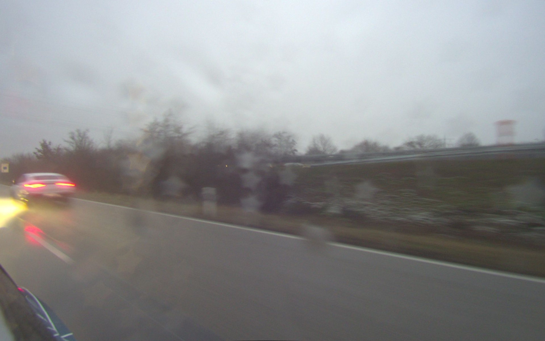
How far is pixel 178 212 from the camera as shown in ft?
35.4

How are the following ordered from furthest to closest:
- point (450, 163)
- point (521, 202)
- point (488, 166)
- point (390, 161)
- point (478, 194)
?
point (390, 161)
point (450, 163)
point (488, 166)
point (478, 194)
point (521, 202)

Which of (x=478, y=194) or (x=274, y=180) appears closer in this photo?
(x=478, y=194)

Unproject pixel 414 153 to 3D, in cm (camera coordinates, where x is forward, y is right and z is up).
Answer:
(1899, 979, 103)

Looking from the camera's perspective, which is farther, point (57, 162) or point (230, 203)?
point (57, 162)

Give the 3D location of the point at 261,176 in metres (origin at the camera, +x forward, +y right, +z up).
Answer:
(16.97, -0.43, -0.39)

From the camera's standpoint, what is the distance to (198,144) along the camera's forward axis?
19122 millimetres

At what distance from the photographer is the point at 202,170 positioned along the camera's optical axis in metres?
17.9

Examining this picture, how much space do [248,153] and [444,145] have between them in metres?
12.1

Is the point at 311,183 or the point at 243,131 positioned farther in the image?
the point at 311,183

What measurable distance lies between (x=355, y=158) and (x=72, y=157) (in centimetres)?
3732

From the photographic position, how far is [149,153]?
22289 mm

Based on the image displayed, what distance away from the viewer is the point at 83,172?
31.6 m

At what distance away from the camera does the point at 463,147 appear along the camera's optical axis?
55.4 feet

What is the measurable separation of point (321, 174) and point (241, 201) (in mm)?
7649

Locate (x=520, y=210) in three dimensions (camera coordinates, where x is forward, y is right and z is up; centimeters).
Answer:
(1131, 1007, -158)

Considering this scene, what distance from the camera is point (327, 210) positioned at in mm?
16483

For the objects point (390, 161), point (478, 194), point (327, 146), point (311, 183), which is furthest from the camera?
point (327, 146)

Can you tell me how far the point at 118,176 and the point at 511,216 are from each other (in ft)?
84.8

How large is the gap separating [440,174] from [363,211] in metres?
4.38

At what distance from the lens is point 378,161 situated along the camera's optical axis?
18.6m

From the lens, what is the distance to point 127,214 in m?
10.8

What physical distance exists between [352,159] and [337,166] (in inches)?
97.6
